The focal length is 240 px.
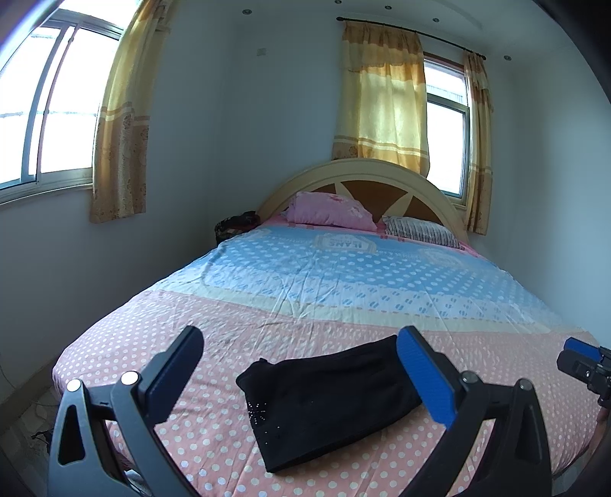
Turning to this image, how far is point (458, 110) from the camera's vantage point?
1.522 meters

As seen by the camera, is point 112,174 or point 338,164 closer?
point 112,174

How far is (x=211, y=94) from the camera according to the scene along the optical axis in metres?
1.579

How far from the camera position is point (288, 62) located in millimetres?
1596

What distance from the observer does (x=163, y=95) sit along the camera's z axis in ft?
3.518

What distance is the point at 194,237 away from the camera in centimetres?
187.7

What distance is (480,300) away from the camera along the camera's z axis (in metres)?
0.641

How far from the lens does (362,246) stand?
45.39 inches

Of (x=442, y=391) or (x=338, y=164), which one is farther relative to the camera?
(x=338, y=164)

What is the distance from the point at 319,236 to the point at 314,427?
1.110m

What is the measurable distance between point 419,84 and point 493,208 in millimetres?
1358

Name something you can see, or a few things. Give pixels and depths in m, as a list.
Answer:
- bed (343,306): 0.586 m

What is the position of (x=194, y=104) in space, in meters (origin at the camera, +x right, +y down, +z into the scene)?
(-0.826, -1.251, 1.427)

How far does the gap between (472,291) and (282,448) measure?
868 millimetres

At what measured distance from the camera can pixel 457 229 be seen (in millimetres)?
1725

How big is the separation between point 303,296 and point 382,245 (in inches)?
30.28

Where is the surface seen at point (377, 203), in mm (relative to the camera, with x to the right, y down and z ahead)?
(662, -479, 1840)

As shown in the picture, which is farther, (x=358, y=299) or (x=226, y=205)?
(x=226, y=205)
